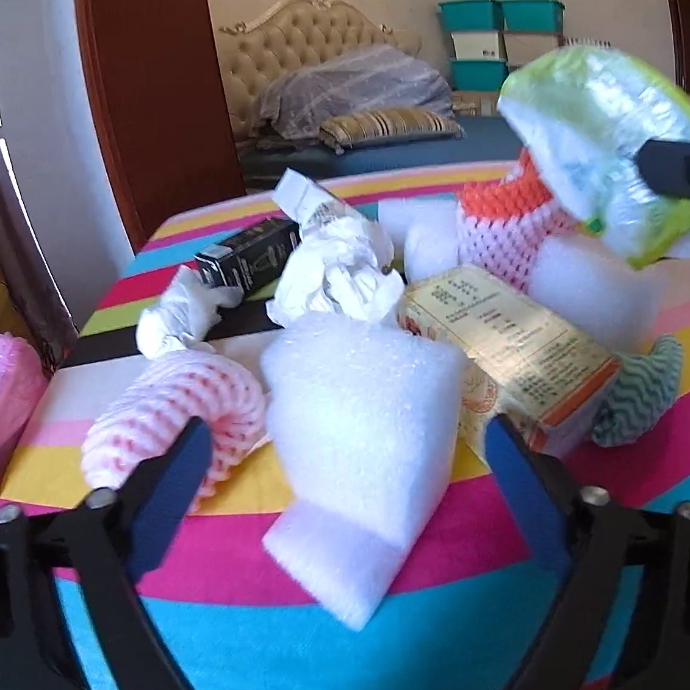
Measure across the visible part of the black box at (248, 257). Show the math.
Actual size ≈ 4.9 cm
Edges: (234, 233), (265, 285)
Size in pixels = √((265 - 234)² + (285 - 233)²) = 61 px
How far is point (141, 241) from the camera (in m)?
0.652
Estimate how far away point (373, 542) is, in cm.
11.5
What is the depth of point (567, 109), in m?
0.099
